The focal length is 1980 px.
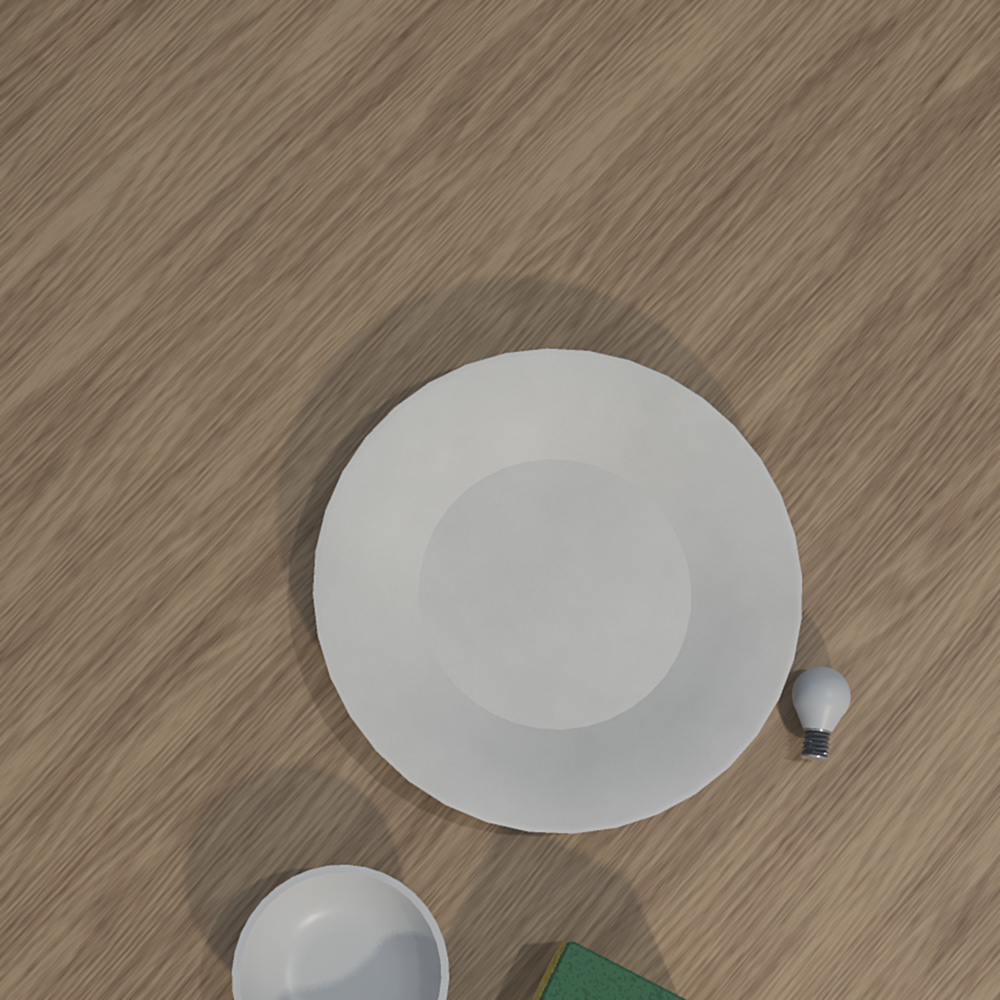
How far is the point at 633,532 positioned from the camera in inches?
33.28

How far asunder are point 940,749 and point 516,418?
22.8cm

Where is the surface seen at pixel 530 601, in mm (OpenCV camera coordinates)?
(13, 43, 836)

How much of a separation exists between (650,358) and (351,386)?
131mm

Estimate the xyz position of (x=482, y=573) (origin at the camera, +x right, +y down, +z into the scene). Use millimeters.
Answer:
(-7, 31, 838)

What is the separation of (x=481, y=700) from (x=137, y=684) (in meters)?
0.143

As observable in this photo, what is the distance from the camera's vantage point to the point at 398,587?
83.1cm

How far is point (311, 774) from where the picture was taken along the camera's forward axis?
2.688 feet

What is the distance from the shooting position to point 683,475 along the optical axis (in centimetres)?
84.5

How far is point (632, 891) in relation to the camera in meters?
0.818

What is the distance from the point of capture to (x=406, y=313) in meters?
0.864

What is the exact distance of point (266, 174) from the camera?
34.37 inches

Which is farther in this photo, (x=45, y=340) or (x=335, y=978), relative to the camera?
(x=45, y=340)

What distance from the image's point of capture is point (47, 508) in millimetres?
836

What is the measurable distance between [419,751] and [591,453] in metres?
0.148

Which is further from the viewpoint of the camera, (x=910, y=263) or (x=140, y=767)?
(x=910, y=263)
